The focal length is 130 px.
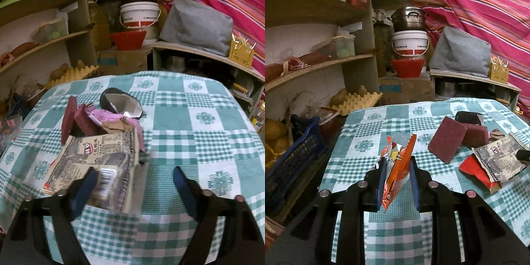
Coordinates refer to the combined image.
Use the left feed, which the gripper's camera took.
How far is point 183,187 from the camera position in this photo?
0.086 m

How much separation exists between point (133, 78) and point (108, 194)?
364 millimetres

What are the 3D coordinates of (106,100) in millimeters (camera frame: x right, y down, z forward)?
(-45, -56, 210)

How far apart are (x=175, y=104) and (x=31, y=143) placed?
14.98 inches

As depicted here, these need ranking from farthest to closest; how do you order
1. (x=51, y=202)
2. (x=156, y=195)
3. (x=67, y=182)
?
(x=156, y=195) → (x=67, y=182) → (x=51, y=202)

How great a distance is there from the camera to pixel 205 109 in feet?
0.877

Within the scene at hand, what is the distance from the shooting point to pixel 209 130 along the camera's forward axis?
0.222 meters

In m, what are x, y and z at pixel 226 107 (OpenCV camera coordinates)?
(0.255, -0.068, 0.264)

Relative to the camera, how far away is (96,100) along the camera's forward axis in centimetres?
33.0

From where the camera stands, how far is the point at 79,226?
0.127 m

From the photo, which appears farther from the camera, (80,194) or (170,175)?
(170,175)

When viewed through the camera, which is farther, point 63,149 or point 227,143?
point 227,143

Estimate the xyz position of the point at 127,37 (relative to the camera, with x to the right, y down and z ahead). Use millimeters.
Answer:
(-33, -566, 587)

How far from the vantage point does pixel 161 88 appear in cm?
34.5

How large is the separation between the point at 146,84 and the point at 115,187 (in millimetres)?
327

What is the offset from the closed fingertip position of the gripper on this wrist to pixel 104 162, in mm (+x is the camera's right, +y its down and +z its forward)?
(-33, -6, 2)

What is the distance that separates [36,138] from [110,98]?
0.230 m

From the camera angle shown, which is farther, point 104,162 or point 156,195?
point 156,195

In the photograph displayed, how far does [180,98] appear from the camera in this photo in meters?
0.305

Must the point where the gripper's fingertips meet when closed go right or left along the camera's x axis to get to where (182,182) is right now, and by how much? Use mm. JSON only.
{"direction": "right", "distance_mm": 38}

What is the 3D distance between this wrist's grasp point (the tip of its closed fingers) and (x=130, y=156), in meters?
0.014

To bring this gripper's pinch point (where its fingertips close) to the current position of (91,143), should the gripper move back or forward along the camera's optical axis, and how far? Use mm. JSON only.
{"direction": "forward", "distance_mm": 30}

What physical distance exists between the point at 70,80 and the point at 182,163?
0.685 m

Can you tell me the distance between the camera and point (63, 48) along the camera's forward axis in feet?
2.177

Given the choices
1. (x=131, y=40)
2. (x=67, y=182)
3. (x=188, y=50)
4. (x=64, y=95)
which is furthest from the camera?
(x=131, y=40)

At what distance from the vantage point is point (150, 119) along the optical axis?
25.8 cm

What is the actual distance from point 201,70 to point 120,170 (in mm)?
968
